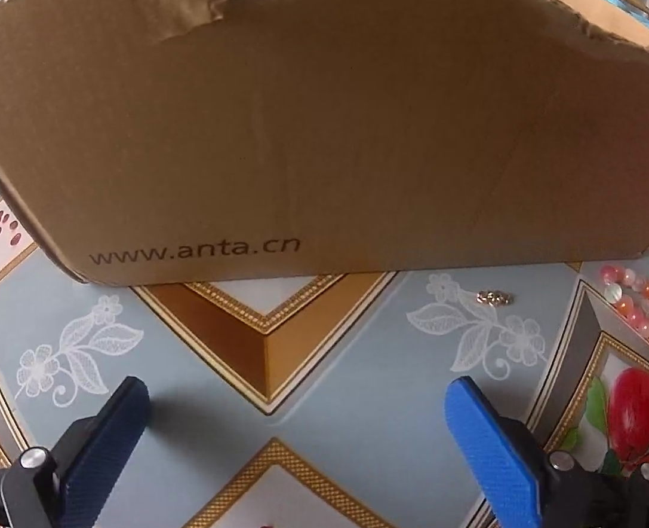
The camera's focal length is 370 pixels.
Does the small metal trinket at (494, 297) or the table at (233, 359) sit farther from the camera?
A. the table
B. the small metal trinket
Answer: B
Does pixel (596, 252) or the open brown cardboard box at (329, 131) sit farther from the camera?
A. the open brown cardboard box at (329, 131)
B. pixel (596, 252)
Answer: B
Does pixel (157, 85) or pixel (245, 253) sit farther from the camera?
A. pixel (157, 85)
B. pixel (245, 253)
Answer: B
Does pixel (93, 104) or pixel (351, 141) sit farther from the camera?
A. pixel (351, 141)
B. pixel (93, 104)
Answer: A
camera to pixel (12, 178) distance pls
A. 243 millimeters
B. 134 millimeters
C. 74 millimeters
Answer: C
From where this photo was taken, how far away is pixel (263, 119)?
A. 76 millimeters
B. 129 millimeters
Answer: A
